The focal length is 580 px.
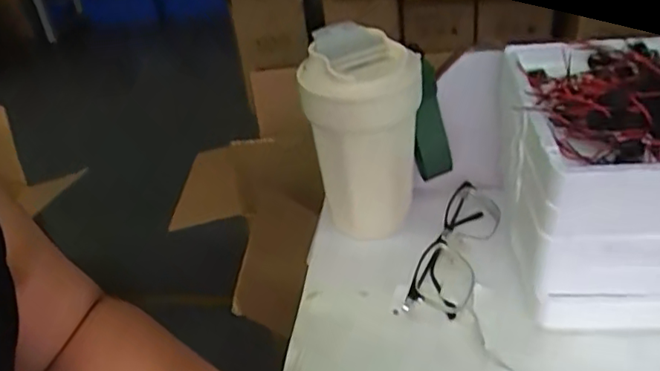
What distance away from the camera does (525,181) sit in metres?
0.362

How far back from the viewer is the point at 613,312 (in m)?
0.361

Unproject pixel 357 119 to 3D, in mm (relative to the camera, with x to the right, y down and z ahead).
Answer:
(20, -47, 408)

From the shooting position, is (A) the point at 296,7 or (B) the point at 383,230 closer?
(B) the point at 383,230

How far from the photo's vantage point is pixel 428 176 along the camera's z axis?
497 millimetres

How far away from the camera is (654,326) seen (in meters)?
0.363

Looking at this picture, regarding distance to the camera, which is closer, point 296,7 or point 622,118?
point 622,118

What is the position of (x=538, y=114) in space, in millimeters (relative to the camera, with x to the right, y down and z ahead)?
(128, -43, 354)

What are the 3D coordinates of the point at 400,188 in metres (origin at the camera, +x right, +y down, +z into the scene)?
(0.055, 0.002, 0.456)

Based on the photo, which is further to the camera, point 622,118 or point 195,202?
point 195,202

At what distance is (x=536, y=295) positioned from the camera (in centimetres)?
35.8

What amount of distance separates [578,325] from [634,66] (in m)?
0.166

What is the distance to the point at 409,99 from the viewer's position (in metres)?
0.398

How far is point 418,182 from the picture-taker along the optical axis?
50.2 centimetres

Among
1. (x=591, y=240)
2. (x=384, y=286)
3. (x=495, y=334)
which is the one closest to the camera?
(x=591, y=240)

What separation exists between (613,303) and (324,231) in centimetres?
21.8

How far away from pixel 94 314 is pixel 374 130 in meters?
0.231

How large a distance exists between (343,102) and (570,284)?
187 millimetres

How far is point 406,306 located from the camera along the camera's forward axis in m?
0.392

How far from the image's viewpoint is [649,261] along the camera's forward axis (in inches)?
13.21

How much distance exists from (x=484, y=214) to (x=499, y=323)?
124 millimetres

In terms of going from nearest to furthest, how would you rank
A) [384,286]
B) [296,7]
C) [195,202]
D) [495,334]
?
[495,334] → [384,286] → [195,202] → [296,7]

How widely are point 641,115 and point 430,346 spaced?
194mm
